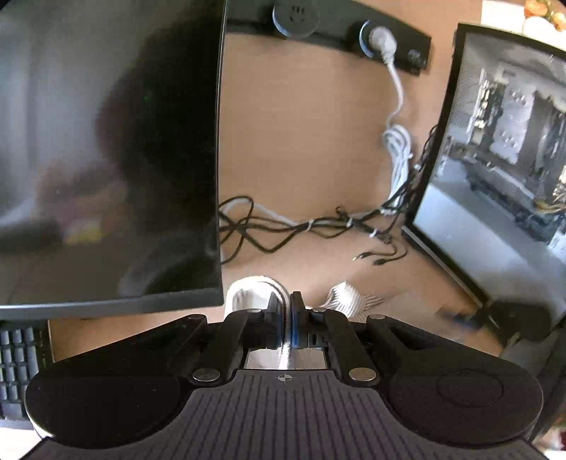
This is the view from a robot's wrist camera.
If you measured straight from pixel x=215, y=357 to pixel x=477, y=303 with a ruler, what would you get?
About 385mm apart.
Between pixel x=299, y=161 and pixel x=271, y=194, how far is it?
67mm or so.
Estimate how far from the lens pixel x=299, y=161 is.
Close to 393mm.
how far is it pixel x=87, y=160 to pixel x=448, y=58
Best guess: 561mm.
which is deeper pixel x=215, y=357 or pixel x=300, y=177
I think pixel x=300, y=177.
